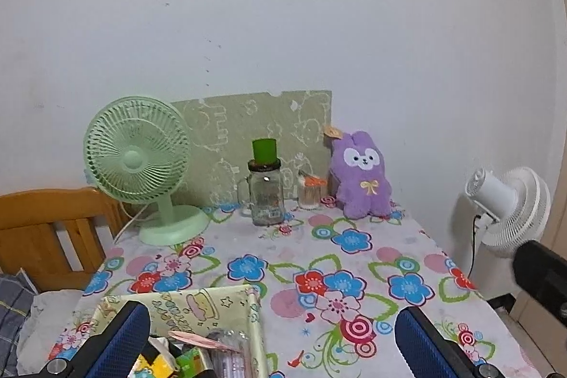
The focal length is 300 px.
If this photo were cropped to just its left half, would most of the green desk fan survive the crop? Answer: Yes
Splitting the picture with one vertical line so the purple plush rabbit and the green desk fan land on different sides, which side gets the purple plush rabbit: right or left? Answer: Right
